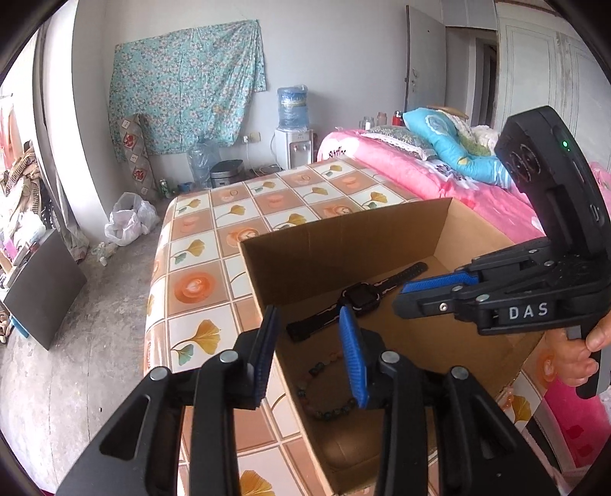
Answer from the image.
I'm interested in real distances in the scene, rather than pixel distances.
- how far is it the point at (369, 419) to the point at (288, 151)
No need to be exact. Answer in a sentence.
- The vector from the point at (369, 419) to the point at (288, 151) has a length of 195 cm.
- how far is it the point at (138, 129) to the point at (356, 344)
No need to be exact. Answer in a sentence.
- The vector from the point at (138, 129) to the point at (356, 344) has a length of 199 cm.
- how far is it the point at (504, 243) to the point at (124, 338)
No need to be exact. Answer in a sentence.
- The vector from the point at (504, 243) to the point at (124, 338) has a length of 117 cm.
